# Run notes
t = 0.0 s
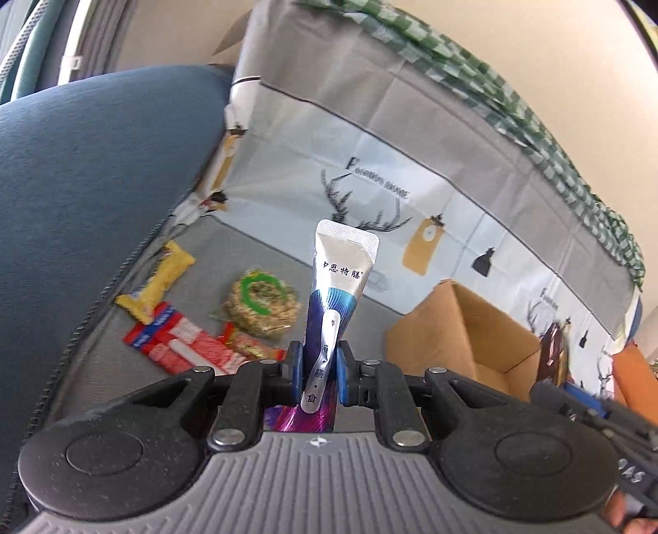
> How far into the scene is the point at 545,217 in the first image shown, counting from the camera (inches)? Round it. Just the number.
24
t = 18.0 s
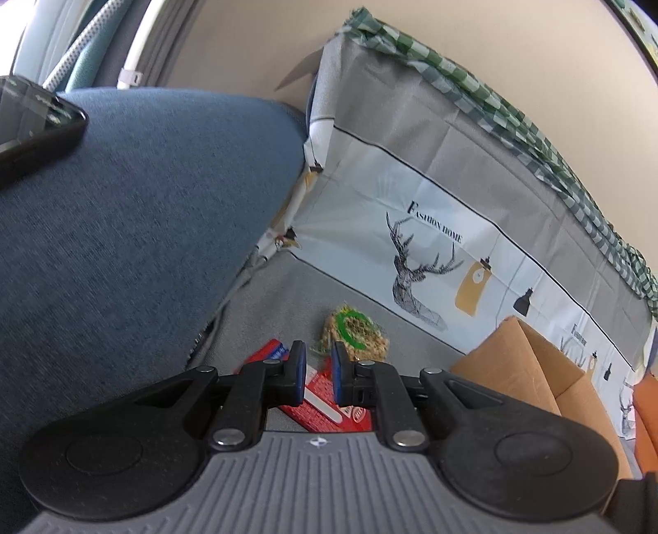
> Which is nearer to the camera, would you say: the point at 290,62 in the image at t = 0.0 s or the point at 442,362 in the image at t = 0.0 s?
point at 442,362 in the image at t = 0.0 s
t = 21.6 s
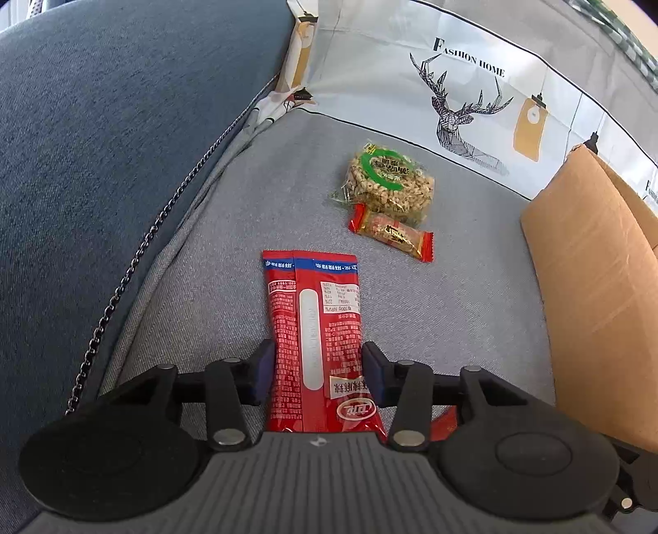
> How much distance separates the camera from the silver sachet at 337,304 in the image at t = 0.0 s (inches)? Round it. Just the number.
5
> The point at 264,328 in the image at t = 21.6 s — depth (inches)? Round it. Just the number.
7
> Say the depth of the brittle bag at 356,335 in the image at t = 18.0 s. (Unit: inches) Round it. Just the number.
13
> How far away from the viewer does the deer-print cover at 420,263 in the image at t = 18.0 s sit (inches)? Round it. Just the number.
22
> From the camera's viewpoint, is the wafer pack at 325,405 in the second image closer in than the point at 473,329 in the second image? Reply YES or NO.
YES
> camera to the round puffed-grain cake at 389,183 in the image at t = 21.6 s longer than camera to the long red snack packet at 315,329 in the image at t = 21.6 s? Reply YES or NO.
YES
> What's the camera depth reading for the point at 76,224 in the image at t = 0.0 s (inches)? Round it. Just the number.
6
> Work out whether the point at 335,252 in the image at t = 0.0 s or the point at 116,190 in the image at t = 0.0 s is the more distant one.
point at 116,190 in the image at t = 0.0 s
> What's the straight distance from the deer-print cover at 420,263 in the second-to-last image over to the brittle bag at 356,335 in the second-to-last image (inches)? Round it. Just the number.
11
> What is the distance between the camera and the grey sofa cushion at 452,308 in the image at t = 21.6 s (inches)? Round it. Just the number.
8
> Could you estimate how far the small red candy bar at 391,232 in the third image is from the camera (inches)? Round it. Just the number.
9
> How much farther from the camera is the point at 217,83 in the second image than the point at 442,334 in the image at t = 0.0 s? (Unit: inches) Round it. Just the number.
13
